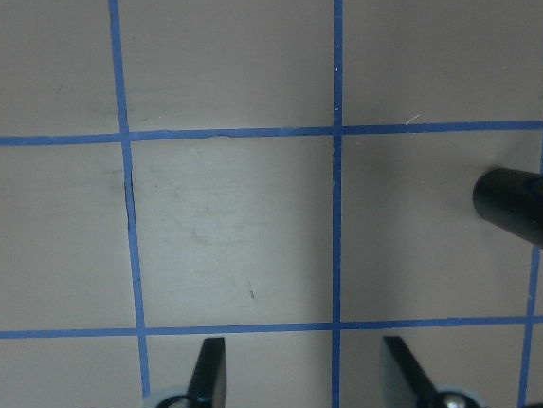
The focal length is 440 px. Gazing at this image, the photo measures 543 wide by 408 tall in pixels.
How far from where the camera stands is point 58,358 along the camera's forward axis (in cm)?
54.7

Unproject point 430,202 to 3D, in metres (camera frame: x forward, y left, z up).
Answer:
(0.515, -0.187, 0.002)

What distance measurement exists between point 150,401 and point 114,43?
1.424 feet

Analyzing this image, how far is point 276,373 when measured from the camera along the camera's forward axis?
0.56 meters

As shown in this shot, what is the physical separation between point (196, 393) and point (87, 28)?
46.4cm

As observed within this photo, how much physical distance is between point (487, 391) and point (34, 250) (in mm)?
590

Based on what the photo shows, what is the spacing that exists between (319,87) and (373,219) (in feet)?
0.54

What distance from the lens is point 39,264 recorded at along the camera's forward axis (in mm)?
522

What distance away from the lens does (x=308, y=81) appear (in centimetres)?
48.6

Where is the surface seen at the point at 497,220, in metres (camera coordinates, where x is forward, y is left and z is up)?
(0.464, -0.239, -0.018)

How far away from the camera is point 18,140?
0.49 m

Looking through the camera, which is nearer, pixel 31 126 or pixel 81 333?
pixel 31 126

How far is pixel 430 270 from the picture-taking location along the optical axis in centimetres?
53.2

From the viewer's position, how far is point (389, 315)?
21.33 inches

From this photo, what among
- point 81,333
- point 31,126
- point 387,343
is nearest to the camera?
point 387,343

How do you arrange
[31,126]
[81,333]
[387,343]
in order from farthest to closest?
1. [81,333]
2. [31,126]
3. [387,343]

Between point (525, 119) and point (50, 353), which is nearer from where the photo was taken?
point (525, 119)

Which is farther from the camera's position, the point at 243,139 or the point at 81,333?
the point at 81,333

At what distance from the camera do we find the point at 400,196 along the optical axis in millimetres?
513

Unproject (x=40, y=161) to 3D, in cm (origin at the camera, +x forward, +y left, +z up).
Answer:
(49.9, 26.4, 4.8)

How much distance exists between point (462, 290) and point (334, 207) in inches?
7.50

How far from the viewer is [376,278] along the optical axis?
0.53 meters

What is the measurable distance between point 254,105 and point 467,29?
9.74 inches
